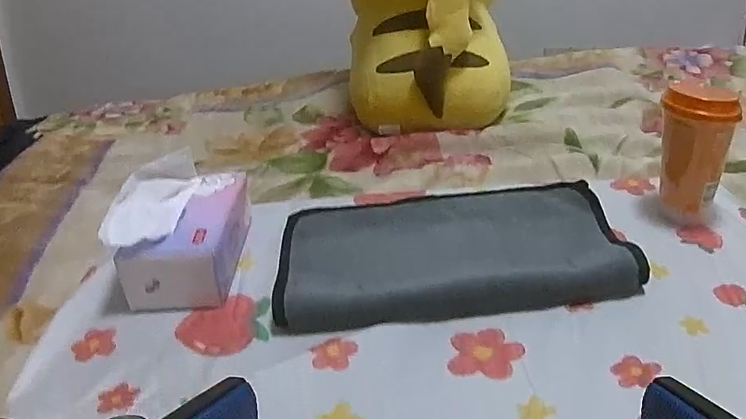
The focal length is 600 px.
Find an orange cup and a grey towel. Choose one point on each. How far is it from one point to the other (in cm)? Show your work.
Orange cup: at (700, 117), depth: about 51.1 cm
Grey towel: at (428, 259), depth: about 50.3 cm
Gap in the image plane: about 27.9 cm
Depth gap = 51.1 - 50.3 = 0.8 cm
Total distance = sqrt(gap in the image plane^2 + depth gap^2) = sqrt(27.9^2 + 0.8^2) = 27.9 cm
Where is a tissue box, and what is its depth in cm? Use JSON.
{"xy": [186, 270], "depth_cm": 44.4}
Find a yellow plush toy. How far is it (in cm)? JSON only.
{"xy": [428, 56], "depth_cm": 75.2}
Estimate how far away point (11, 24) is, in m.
1.46
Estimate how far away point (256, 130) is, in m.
0.89
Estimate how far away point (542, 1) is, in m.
1.75
